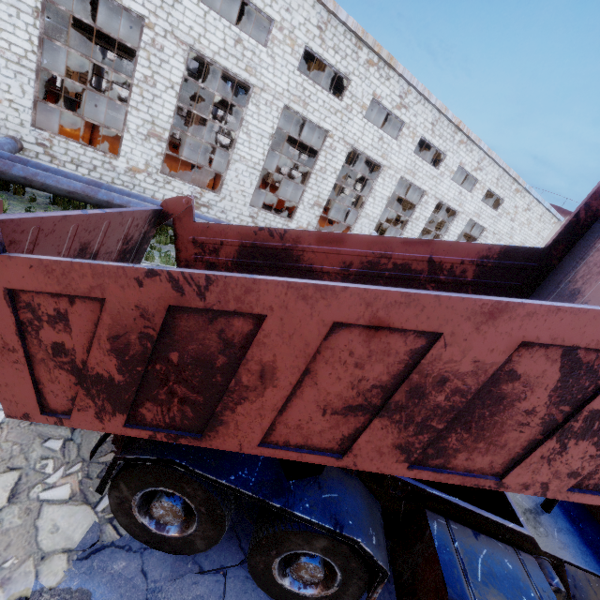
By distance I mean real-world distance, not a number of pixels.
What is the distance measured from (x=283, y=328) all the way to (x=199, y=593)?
10.5 ft

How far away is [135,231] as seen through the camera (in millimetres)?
4527

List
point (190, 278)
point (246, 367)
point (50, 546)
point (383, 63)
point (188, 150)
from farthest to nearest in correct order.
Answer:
point (188, 150), point (383, 63), point (50, 546), point (246, 367), point (190, 278)

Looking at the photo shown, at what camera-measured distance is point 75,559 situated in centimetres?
295

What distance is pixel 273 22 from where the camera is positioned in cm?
1286

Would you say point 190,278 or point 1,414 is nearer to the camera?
point 190,278

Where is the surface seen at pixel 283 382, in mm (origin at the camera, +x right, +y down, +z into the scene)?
(-117, 594, 2148)

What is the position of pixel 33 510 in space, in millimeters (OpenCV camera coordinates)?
(-2716, 2143, 3055)

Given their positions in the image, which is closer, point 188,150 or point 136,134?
point 136,134

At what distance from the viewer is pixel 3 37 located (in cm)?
995

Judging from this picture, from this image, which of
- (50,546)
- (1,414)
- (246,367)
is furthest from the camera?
(1,414)

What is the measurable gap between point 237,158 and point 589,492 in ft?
52.7

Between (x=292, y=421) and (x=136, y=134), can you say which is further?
(x=136, y=134)

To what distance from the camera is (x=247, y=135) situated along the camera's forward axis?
1452 centimetres

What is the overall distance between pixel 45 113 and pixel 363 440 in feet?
61.5

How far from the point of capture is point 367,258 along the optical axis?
188 inches

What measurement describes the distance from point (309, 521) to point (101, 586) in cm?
212

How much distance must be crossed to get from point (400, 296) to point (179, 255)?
4323 mm

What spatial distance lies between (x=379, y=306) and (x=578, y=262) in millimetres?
4096

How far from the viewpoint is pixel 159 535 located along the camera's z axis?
3170mm

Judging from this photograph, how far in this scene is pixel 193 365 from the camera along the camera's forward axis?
2.23 metres

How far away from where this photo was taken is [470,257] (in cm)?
459

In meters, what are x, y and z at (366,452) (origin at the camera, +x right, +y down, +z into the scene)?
(0.50, 1.15, 2.26)
